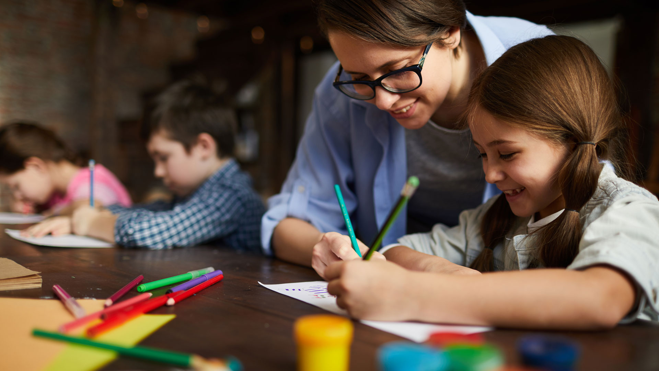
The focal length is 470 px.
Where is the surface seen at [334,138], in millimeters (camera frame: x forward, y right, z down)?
(1352, 13, -134)

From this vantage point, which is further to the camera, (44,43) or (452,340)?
(44,43)

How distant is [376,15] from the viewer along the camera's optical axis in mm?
920

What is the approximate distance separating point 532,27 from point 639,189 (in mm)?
563

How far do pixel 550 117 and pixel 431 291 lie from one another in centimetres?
41

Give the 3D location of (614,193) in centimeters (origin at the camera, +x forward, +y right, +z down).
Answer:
(77, 46, 1)

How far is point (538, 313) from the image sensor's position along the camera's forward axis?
1.98ft

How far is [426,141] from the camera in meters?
1.25

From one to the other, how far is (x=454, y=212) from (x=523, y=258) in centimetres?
40

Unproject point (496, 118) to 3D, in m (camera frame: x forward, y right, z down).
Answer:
(0.86, 0.30, -0.12)

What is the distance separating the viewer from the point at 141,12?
5.25 metres

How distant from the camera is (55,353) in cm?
54

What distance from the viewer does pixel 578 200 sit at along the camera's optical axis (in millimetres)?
786

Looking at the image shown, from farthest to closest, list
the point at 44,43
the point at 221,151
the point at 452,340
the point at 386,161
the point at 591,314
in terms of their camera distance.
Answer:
the point at 44,43
the point at 221,151
the point at 386,161
the point at 591,314
the point at 452,340

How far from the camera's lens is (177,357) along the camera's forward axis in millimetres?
478

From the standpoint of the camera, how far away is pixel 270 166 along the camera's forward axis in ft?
17.8

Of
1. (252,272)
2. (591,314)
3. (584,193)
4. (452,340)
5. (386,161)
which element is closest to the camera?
(452,340)

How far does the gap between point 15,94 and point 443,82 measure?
5.85 meters

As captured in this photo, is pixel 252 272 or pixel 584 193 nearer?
pixel 584 193

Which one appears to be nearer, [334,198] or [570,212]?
[570,212]

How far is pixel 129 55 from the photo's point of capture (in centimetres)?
602

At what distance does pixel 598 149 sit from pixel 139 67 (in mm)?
6183

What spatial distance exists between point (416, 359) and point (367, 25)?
706mm
